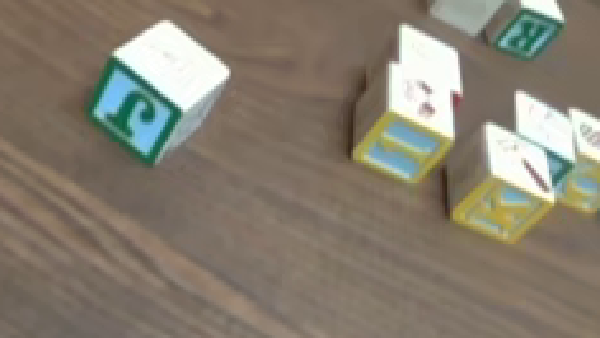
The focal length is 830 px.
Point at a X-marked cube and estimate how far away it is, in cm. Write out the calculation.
Location: (499, 181)
Endpoints: (461, 223), (536, 148)
Size in the image = √((536 − 461)² + (223 − 148)²) = 106 px
Actual size ≈ 4.3 cm
Distance = focal length × actual size / size in the image = 830 × 4.3 / 106 = 33.7 cm
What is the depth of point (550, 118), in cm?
35.5
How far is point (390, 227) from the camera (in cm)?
30.7
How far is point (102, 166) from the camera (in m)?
0.26
